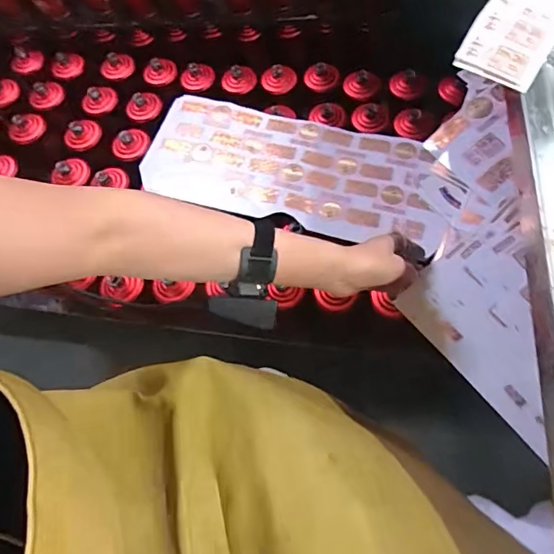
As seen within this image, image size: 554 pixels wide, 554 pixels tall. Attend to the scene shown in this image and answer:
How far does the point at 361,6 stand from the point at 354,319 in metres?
0.724

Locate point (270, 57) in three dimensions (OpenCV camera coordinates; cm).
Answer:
(-1.4, -56.5, 112.1)

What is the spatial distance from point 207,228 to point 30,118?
821 mm

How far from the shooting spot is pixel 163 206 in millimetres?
401

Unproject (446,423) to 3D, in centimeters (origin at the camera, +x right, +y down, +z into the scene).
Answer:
(35.2, 29.4, 94.9)

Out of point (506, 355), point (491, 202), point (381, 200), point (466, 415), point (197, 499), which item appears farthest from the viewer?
point (466, 415)

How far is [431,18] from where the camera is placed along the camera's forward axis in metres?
1.033

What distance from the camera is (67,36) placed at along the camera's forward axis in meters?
1.106

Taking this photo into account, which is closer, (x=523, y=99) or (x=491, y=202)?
(x=523, y=99)

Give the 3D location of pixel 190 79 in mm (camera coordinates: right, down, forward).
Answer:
(-185, -438, 979)

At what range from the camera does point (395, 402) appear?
97.2 cm

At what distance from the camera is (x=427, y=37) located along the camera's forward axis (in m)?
1.088

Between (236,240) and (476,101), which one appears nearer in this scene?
(236,240)

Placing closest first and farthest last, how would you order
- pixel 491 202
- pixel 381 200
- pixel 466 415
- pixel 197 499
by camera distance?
1. pixel 197 499
2. pixel 491 202
3. pixel 381 200
4. pixel 466 415

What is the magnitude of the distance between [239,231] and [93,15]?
101.4 cm

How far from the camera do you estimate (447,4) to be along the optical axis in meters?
0.998

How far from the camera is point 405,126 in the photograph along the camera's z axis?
35.49 inches

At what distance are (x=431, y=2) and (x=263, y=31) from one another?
0.409 meters

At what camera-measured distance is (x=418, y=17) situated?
1.024 m

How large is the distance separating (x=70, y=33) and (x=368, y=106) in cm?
75.8

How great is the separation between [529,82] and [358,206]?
437 millimetres

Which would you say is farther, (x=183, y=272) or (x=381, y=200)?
(x=381, y=200)

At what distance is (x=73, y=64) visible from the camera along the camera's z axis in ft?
3.423
